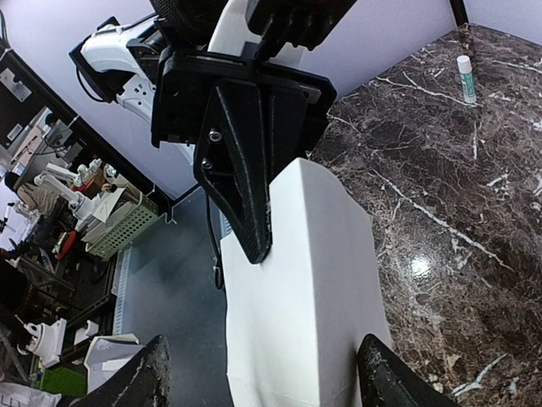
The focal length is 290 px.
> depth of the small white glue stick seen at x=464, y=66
Around 36.7 cm.
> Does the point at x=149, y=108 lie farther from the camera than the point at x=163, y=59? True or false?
True.
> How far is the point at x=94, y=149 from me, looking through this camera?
Around 63.5 cm.
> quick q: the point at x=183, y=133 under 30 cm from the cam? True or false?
True.
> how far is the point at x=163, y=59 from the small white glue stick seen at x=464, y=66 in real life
Around 48.2 cm.
